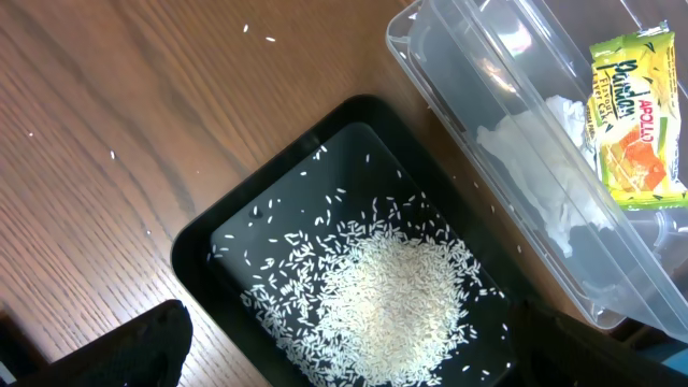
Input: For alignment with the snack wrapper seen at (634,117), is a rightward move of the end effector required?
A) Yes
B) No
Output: A)
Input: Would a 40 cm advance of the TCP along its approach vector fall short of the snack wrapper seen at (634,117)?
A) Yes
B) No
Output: B)
